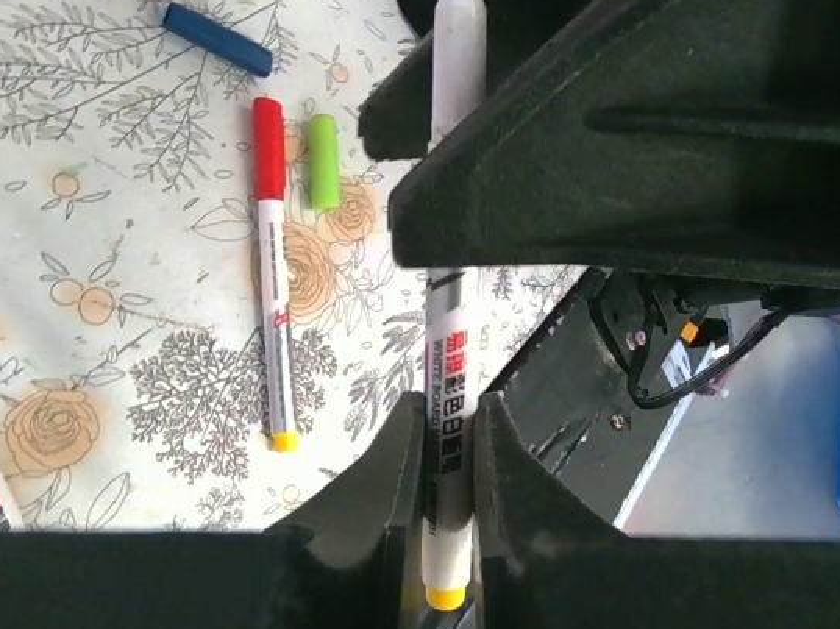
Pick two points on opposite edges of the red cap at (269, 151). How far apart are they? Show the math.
Actual size ~ 4.1 cm
Opposite edges: (267, 98), (271, 198)
Size in the image = sqrt((271 - 267)**2 + (198 - 98)**2) = 100 px
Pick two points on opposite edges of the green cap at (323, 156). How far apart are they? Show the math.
Actual size ~ 4.1 cm
Opposite edges: (322, 114), (326, 208)
Size in the image = sqrt((326 - 322)**2 + (208 - 114)**2) = 94 px
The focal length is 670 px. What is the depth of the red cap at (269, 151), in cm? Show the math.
Depth = focal length * actual size / size in the image = 670 * 4.1 / 100 = 27.5 cm
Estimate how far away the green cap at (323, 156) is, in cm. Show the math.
Depth = focal length * actual size / size in the image = 670 * 4.1 / 94 = 29.2 cm
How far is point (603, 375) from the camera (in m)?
0.41
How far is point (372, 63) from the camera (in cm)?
32.1
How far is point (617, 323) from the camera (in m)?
0.42
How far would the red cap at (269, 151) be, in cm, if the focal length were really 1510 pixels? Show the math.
Depth = focal length * actual size / size in the image = 1510 * 4.1 / 100 = 61.9 cm
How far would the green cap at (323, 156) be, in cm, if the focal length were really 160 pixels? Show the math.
Depth = focal length * actual size / size in the image = 160 * 4.1 / 94 = 7.0 cm
